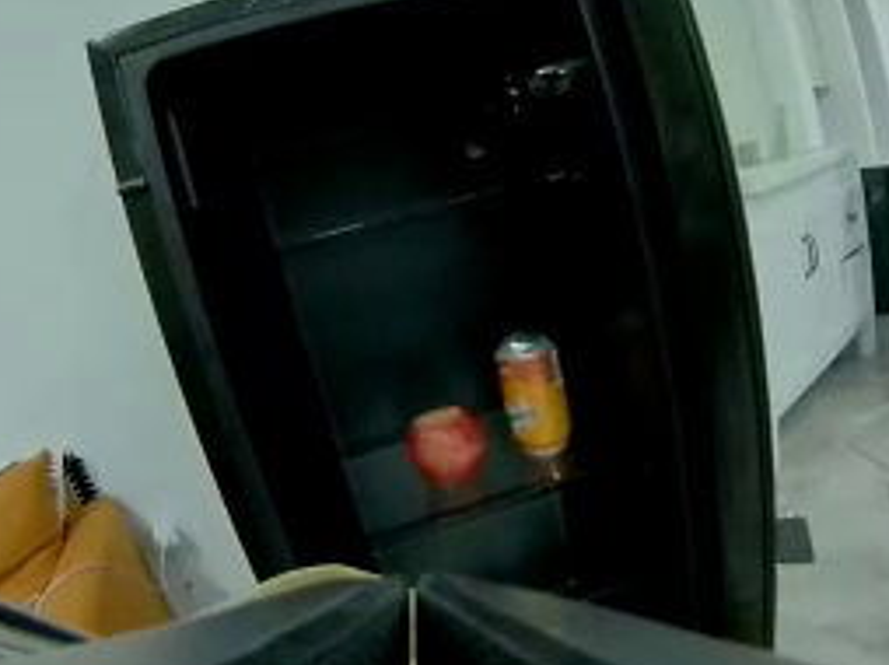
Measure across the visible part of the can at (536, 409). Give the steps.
True size ≈ 12.8 cm
Opposite edges: (522, 335), (546, 455)
Apparent size = √((546 − 522)² + (455 − 335)²) = 122 px
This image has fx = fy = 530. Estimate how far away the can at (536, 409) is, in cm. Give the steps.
Depth = focal length × true size / apparent size = 530 × 12.8 / 122 = 55.6 cm
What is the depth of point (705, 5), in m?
2.183
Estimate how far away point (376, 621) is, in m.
0.094
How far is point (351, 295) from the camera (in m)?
0.653
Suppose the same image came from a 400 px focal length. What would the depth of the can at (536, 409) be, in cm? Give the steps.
Depth = focal length × true size / apparent size = 400 × 12.8 / 122 = 42.0 cm
